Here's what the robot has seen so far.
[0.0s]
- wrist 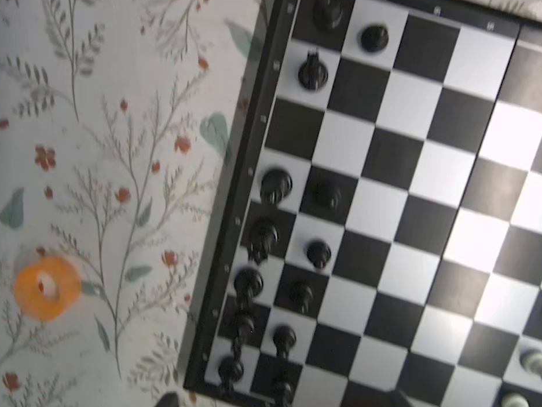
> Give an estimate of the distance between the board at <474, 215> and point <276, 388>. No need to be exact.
Approx. 17 cm.
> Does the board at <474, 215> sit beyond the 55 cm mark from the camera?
Nope.
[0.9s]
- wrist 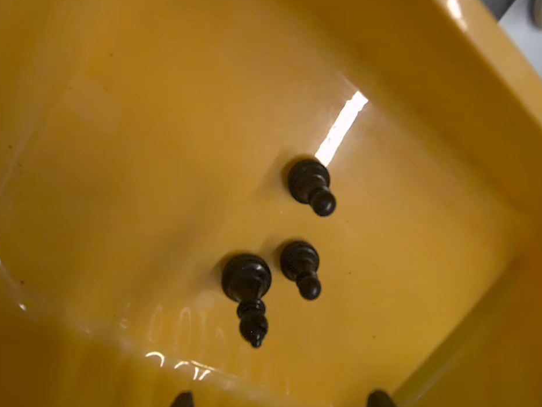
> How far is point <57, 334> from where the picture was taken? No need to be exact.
Approx. 15 cm.
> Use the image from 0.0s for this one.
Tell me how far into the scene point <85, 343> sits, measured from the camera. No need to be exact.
Approx. 31 cm.
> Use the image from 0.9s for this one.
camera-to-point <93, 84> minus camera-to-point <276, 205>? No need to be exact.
Approx. -3 cm.
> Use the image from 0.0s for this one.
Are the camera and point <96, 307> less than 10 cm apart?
Nope.
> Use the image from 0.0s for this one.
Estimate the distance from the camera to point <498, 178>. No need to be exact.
Approx. 24 cm.
